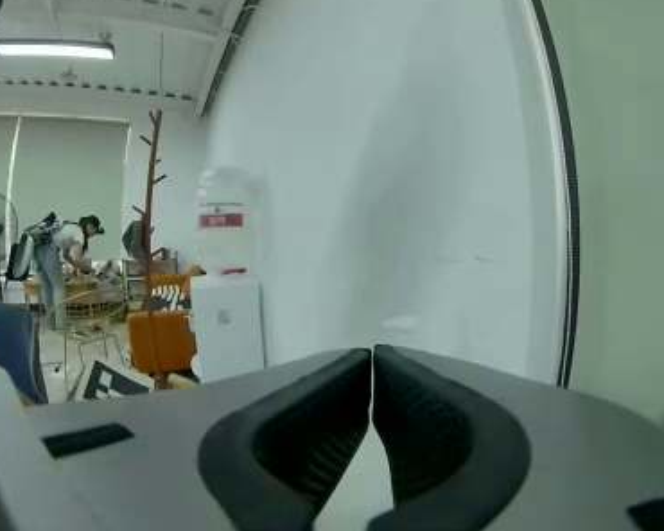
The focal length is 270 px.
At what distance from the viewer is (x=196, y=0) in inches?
56.58

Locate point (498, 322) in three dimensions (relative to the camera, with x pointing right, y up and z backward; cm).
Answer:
(21.8, -8.4, -32.5)

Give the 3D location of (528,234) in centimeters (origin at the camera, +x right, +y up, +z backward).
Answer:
(23.6, 3.0, -27.4)

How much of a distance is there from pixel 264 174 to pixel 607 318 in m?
1.172

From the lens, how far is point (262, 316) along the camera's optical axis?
4.045 feet

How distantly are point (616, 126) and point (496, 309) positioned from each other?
339mm

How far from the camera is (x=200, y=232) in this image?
114.0cm

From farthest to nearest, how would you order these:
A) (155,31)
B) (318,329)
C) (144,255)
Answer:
1. (155,31)
2. (144,255)
3. (318,329)

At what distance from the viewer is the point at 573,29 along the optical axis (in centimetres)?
23.3

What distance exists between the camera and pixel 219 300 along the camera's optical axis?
1.164 m

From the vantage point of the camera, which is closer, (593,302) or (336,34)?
(593,302)

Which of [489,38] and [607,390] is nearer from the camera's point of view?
[489,38]

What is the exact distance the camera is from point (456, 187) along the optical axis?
13.94 inches

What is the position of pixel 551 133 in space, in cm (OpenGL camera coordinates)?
(34.6, 19.8, -30.7)

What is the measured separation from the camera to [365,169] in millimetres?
532

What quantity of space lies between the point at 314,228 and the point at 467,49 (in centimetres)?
56.0

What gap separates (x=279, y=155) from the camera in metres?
0.957

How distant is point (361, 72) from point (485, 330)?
578 mm

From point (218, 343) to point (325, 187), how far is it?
911mm

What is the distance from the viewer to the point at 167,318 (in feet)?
7.186

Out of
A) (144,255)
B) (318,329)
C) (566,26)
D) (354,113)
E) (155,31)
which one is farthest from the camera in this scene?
(155,31)

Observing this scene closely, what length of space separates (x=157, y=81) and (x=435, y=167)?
12.140 feet
